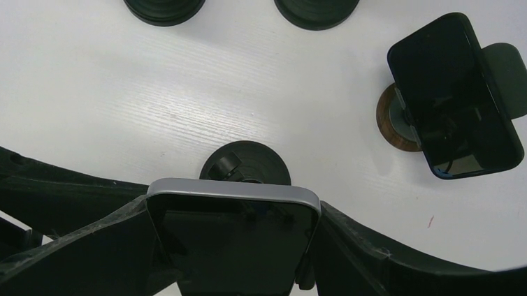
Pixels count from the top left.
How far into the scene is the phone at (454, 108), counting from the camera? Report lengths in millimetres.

283 mm.

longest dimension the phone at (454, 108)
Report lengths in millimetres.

150 mm.

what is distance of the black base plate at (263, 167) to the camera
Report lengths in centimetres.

36.5 cm.

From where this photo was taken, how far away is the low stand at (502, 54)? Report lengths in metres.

0.253 m.

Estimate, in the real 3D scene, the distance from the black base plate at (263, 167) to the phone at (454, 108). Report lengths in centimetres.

20.1 cm.

